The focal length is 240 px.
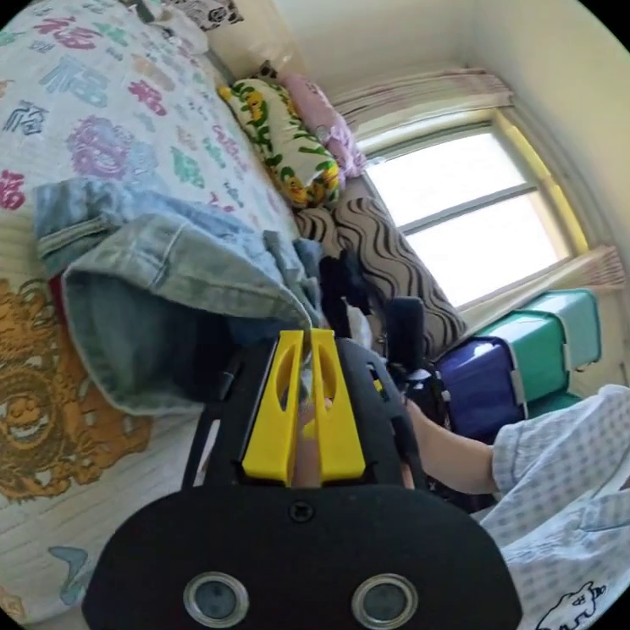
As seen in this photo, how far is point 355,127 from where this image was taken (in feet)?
5.731

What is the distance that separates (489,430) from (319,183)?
171.8 cm

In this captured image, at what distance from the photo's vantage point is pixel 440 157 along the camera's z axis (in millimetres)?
1846

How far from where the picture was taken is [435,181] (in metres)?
1.860

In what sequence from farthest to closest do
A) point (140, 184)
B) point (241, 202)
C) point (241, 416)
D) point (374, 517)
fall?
point (241, 202) > point (140, 184) > point (241, 416) > point (374, 517)

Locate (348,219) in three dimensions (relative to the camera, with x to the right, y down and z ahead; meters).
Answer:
(0.227, -0.639, 1.520)

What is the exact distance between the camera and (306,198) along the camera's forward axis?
1.533 metres

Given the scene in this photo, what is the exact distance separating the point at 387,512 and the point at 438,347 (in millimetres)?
1445

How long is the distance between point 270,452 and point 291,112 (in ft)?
5.942

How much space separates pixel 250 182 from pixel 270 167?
0.605 meters

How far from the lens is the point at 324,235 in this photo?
1.481 m

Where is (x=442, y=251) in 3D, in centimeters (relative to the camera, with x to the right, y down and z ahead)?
(108.6, -54.2, 182.8)

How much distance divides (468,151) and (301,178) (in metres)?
1.867

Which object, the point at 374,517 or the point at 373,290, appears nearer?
the point at 374,517

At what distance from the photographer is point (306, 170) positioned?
1.253 meters

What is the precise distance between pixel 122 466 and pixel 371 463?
0.235 metres

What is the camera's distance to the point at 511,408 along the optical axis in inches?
32.95

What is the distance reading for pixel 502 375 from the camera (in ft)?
2.933

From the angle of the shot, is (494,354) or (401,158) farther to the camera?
(401,158)

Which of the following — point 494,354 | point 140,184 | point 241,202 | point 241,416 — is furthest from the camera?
point 494,354

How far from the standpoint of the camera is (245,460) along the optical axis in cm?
6.0

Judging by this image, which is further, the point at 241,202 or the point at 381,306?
the point at 381,306

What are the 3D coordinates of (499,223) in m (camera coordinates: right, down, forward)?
(1.641, -0.829, 1.661)
